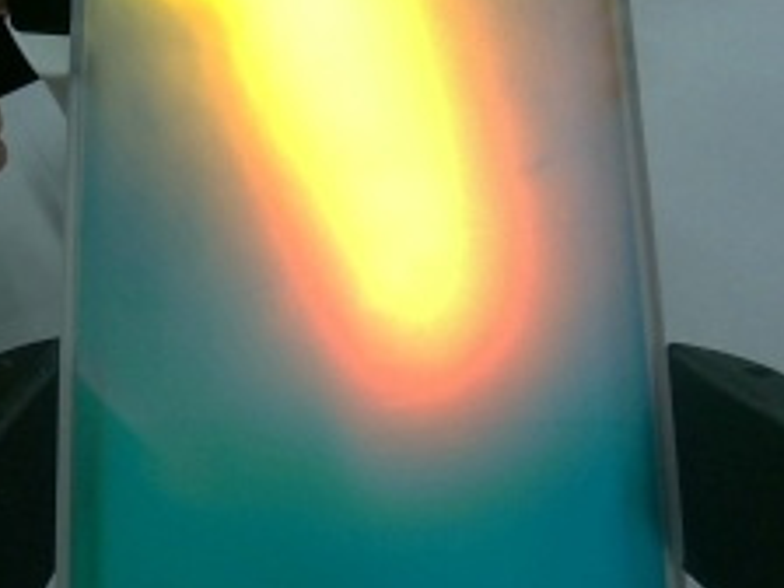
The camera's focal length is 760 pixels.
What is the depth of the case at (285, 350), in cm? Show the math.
Real span ~ 6.0 cm
Endpoints: (75, 350), (659, 350)
Span in pixels = 659 - 75 = 584 px
Depth = focal length * real span / span in pixels = 760 * 6.0 / 584 = 7.8 cm
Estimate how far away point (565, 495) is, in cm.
7.5
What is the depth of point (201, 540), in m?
0.075
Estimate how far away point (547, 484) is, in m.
0.075
